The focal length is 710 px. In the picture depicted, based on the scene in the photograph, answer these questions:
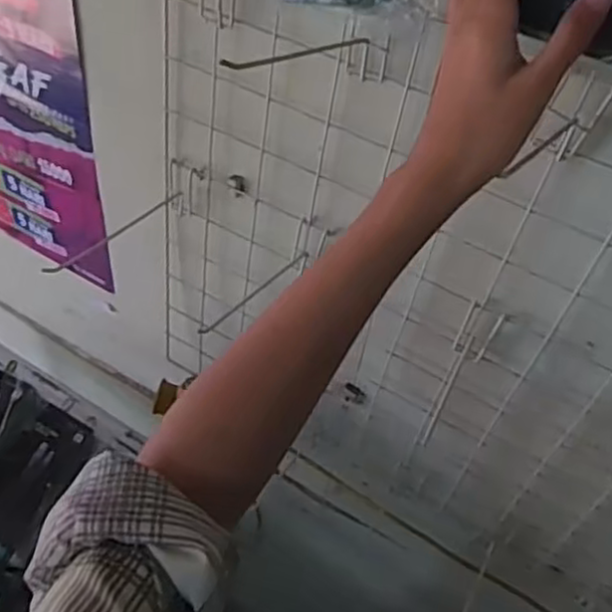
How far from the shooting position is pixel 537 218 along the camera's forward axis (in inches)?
22.48

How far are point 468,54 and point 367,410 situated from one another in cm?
55.9

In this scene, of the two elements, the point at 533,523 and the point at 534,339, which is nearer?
the point at 534,339

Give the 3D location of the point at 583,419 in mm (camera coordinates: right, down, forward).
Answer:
(255, 103, 681)

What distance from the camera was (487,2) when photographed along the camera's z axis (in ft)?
1.079

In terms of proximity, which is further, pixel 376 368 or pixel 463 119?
pixel 376 368

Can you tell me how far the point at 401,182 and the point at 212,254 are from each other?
0.469m

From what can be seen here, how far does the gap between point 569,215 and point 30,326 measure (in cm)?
95.0

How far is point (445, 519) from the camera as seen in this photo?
35.57 inches

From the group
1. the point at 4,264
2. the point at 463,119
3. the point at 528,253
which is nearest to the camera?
the point at 463,119

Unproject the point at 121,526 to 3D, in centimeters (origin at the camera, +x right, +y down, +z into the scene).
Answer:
(-8.1, 9.5, 30.8)

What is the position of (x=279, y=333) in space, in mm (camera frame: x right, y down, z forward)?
(-15, 13, 360)

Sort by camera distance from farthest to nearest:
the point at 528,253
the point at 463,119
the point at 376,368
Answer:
the point at 376,368 → the point at 528,253 → the point at 463,119

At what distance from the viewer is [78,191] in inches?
34.20

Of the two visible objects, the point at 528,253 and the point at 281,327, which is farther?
the point at 528,253

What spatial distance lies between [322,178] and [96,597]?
1.445 feet

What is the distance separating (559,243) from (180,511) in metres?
0.389

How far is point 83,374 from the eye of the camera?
1.238 meters

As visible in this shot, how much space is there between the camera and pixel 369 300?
0.366 meters

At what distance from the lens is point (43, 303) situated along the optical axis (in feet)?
3.791

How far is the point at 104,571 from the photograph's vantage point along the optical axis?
30.3cm

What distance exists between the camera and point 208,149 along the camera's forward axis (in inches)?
27.37

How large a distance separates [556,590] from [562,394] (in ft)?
1.002
